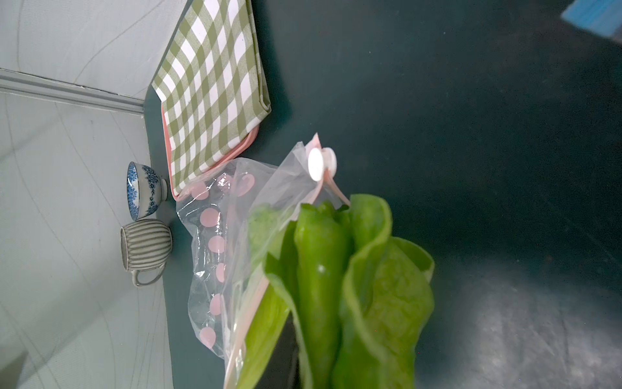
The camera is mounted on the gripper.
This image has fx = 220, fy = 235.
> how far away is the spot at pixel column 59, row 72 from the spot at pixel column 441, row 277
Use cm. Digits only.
81.2
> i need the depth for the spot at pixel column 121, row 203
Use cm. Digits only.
55.5
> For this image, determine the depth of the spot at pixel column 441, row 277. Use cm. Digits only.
14.4
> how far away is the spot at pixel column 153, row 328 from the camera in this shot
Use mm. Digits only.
545
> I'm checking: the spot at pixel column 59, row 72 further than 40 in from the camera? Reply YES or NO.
NO
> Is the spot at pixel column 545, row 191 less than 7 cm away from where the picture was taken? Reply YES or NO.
NO
